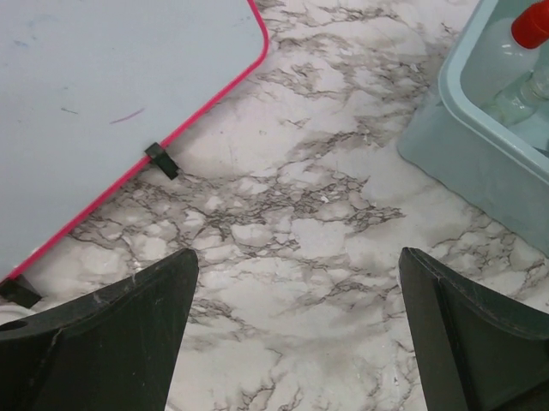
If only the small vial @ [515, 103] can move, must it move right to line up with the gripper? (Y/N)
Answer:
N
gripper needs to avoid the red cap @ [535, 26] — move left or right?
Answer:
left
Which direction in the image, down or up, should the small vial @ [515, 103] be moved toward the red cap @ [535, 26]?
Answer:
up
